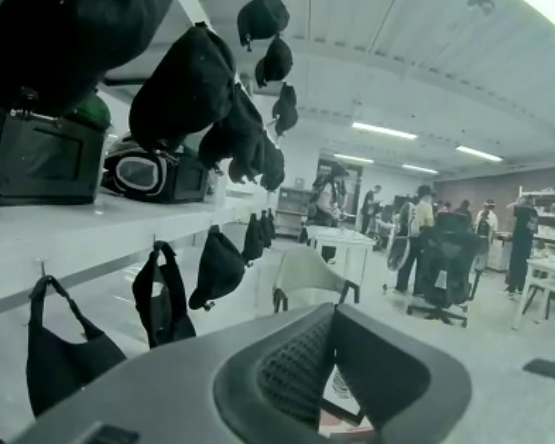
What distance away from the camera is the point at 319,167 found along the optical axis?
4.444 meters

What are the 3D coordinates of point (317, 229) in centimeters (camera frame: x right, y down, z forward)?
(43.4, 9.0, 234.6)

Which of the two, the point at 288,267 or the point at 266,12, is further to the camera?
the point at 288,267

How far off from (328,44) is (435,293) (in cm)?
276.8

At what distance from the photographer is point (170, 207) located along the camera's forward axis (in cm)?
60.1

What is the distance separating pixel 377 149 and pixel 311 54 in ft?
8.718

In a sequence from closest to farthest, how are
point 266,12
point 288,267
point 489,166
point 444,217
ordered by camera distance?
point 266,12, point 288,267, point 444,217, point 489,166

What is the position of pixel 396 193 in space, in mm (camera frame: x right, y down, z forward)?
(2507, -598, 4036)

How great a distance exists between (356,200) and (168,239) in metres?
4.338

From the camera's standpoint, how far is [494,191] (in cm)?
284.0

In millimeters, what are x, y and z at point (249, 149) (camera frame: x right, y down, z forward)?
(-85, -204, 592)

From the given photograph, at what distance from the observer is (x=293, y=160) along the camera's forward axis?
449.9cm

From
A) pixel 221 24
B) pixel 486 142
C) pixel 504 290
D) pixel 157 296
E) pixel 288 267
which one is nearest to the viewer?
pixel 157 296

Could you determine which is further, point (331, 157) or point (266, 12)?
point (331, 157)

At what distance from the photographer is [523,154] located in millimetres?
2309

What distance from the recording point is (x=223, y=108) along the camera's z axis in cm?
35.5

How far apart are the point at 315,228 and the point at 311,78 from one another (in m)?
2.148

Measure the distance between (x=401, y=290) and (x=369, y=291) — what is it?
0.422m

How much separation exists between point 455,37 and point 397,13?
640mm

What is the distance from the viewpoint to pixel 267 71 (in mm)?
787

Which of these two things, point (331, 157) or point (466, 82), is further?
point (331, 157)

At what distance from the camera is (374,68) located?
1.848 meters

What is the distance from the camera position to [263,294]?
198.4cm
